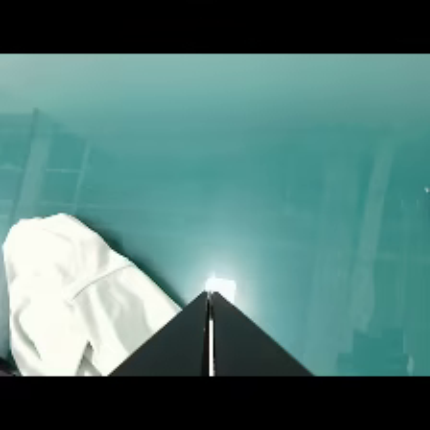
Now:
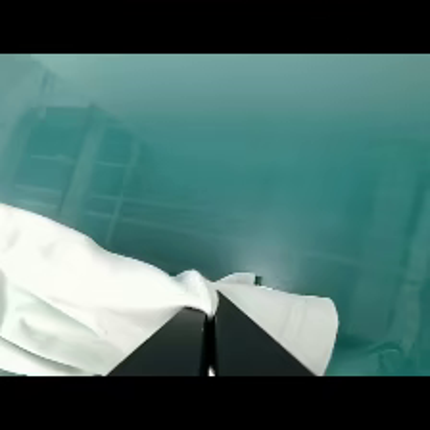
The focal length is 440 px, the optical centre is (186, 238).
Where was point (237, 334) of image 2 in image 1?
on the gripper
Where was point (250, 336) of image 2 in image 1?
on the gripper
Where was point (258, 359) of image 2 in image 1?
on the gripper
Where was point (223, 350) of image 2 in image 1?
on the gripper
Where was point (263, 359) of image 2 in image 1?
on the gripper
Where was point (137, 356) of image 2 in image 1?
on the gripper
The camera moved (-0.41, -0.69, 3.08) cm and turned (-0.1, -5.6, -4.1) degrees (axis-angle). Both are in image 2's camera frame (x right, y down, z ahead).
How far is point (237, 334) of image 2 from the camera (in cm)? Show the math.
In image 1: it moves with the camera, so can't triangulate
Depth ≈ 12.5 cm
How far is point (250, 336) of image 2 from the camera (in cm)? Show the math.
In image 1: it moves with the camera, so can't triangulate
Depth ≈ 12.4 cm
